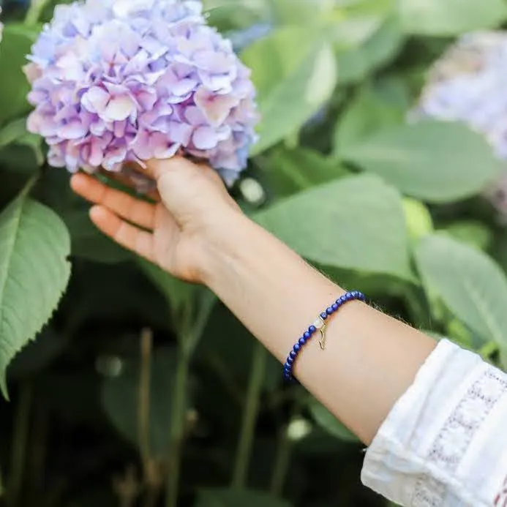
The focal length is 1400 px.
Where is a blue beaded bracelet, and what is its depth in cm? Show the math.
Position in the image: (317, 328)
Edge pixels: (283, 374), (352, 290)
Span in the image = √((352 − 283)² + (374 − 290)²) = 109 px
Physical span ≈ 6.1 cm
Distance from the camera = focal length × physical span ÷ span in the image = 1400 × 6.1 ÷ 109 = 78.3 cm
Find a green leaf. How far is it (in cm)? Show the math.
Position in the image: (428, 159)
Edge pixels: (343, 149), (502, 168)
Span in the image = √((502 − 343)² + (168 − 149)²) = 160 px
Physical span ≈ 12.7 cm
Distance from the camera = focal length × physical span ÷ span in the image = 1400 × 12.7 ÷ 160 = 111.1 cm
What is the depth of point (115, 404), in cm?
109.8
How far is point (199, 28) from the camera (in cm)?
84.3
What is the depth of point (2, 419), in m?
1.295
